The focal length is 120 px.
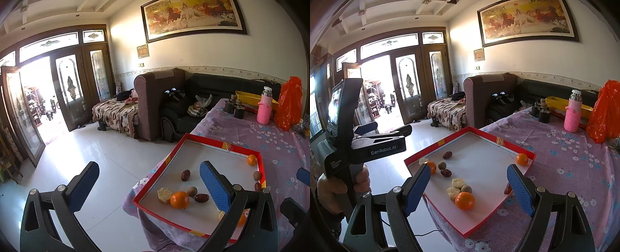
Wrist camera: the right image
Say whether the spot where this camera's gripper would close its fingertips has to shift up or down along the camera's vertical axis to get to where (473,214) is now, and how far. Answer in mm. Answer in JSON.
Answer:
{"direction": "down", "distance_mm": 116}

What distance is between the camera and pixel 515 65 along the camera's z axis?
5.683ft

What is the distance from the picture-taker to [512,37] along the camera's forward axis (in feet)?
4.81

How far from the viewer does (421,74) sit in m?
2.69

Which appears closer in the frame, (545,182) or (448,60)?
(545,182)

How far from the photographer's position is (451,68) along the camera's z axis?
318.4cm

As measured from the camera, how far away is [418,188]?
8.2 centimetres

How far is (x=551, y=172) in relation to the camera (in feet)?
0.82

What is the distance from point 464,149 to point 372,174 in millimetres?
1742

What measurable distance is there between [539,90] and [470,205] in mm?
1723

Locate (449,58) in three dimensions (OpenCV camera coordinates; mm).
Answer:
(-549, -2252, 3014)

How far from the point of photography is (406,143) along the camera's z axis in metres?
1.98

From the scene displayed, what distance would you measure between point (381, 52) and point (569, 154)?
355.6 centimetres

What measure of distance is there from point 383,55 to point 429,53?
1.27 meters

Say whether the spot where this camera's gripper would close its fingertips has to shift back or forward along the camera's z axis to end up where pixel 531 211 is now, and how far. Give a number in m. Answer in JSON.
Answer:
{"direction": "back", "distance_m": 0.071}

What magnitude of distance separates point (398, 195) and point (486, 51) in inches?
106.23

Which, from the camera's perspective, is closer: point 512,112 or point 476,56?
point 512,112

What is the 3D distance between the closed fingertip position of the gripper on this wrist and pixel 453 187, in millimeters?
130

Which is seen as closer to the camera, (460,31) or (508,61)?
(508,61)

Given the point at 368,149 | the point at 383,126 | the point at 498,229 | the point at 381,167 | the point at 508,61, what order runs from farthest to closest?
the point at 383,126
the point at 508,61
the point at 381,167
the point at 498,229
the point at 368,149

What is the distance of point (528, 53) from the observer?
144.3cm

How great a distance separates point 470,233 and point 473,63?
2981mm

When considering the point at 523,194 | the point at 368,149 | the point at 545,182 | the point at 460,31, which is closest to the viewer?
the point at 523,194

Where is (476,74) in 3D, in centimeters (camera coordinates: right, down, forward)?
(18.7, -139.9, 257.7)

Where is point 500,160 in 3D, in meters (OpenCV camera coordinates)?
(0.089, 0.073, 0.312)

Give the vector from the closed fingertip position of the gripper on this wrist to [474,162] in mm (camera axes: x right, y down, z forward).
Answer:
(17, 41, 185)

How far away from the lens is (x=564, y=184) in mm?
203
